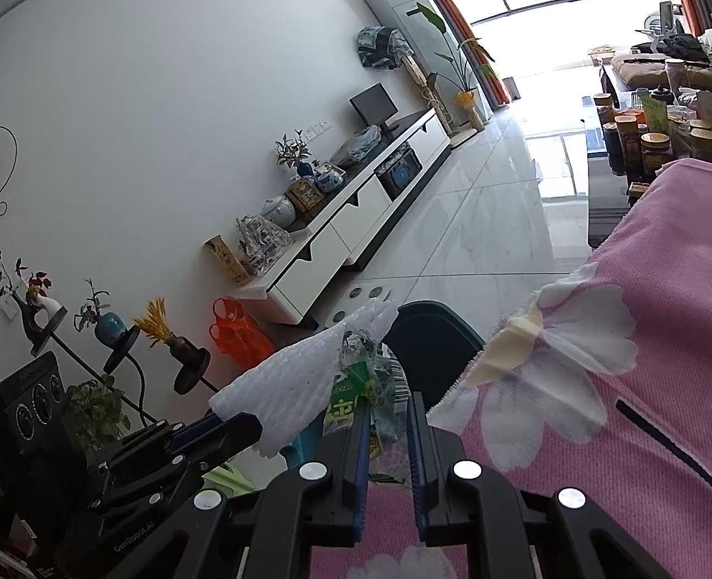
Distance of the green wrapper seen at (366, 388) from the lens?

0.114 m

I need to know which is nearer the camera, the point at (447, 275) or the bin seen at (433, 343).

the bin seen at (433, 343)

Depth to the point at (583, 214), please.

1.283 m

